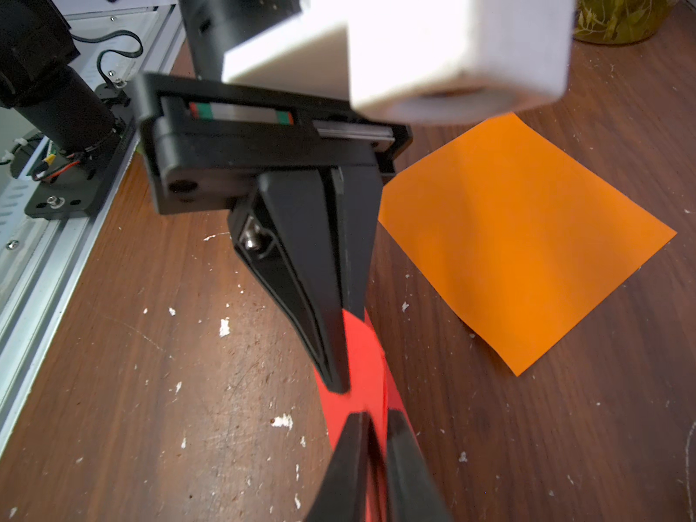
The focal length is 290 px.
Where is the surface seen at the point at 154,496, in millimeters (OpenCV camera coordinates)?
(-123, 141, 192)

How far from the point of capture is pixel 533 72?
5.1 cm

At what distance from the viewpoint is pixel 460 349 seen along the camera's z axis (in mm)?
210

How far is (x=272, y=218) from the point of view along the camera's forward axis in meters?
0.100

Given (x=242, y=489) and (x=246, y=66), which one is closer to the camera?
(x=246, y=66)

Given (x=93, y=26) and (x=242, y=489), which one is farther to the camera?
(x=93, y=26)

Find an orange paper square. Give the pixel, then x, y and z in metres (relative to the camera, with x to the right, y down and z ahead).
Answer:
[518,235], at (0.150, -0.021, 0.249)

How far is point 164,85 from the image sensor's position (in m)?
0.090

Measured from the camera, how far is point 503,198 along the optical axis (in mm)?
269

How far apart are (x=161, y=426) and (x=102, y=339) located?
94mm

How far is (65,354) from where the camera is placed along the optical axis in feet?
0.811

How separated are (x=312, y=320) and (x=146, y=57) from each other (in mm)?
559

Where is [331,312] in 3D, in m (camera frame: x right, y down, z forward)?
(-0.006, 0.018, 0.110)

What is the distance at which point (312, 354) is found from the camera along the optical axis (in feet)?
0.414

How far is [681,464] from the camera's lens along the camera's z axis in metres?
0.164

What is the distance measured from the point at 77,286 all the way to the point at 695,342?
19.65 inches

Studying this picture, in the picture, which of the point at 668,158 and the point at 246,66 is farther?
the point at 668,158

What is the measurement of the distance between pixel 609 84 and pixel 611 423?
0.355 meters
